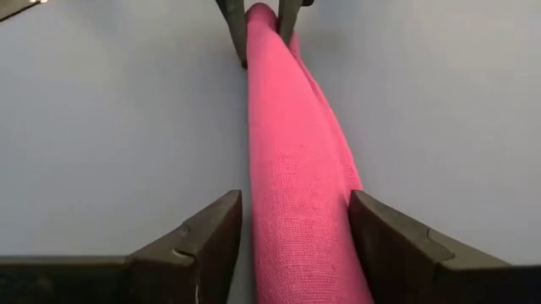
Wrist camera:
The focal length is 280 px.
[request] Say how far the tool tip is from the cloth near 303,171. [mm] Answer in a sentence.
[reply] I estimate 12 mm.
